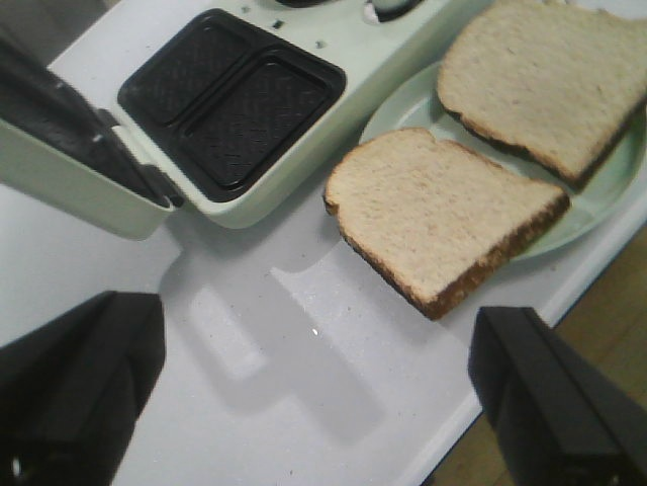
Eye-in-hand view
what depth is the surface at [542, 192] at
I need it in meters. Leave out the unit.
0.293

Need to know if the surface at [30, 436] is further from the camera than the surface at [336, 228]. Yes or no?
No.

What depth does the camera see the surface at [473, 395] at in meters? Leave out the unit.
0.276

Guess how far the surface at [129, 422] is from the lens. I need it in meters. Leave out the unit.
0.088

Can you estimate how far the surface at [286, 265] is from the surface at [473, 395] in meters? Leave out the unit.
0.162

Distance to the surface at [286, 265] exceeds distance to the surface at [33, 429] by how much in meters? Leave out the unit.
0.306

Find the distance between the surface at [542, 192] and the surface at [336, 228]. I need it in meters. Leave out the unit.
0.146

